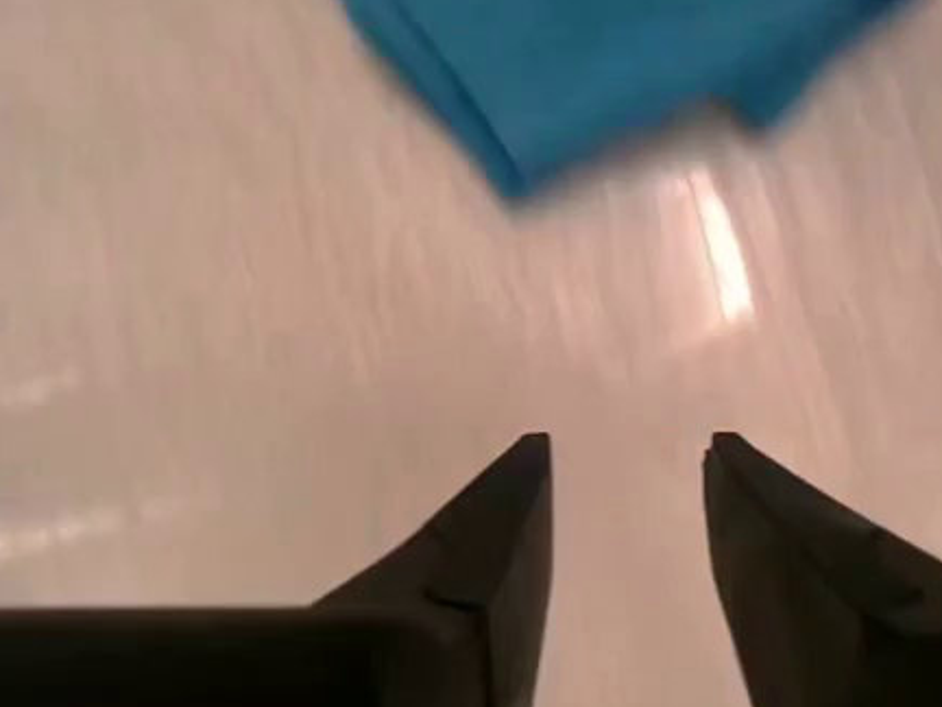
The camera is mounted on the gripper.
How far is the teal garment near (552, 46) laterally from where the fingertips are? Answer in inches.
0.5 inches to the left
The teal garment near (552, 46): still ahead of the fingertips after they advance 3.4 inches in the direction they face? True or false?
true
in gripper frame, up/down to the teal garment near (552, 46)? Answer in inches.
2.7 inches up
